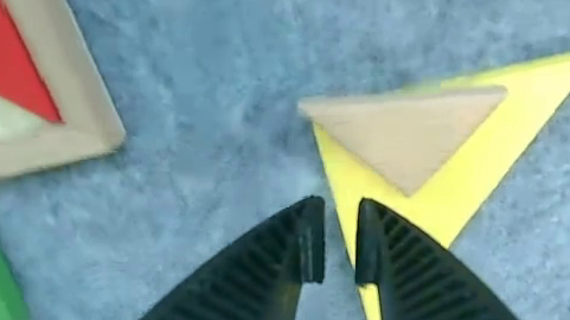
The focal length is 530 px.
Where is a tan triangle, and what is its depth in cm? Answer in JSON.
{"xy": [407, 132], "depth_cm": 12.9}
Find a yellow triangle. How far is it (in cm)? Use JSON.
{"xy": [488, 148], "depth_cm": 13.6}
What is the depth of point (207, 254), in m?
0.16
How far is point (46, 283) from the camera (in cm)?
16.5
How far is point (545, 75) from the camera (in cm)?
12.8
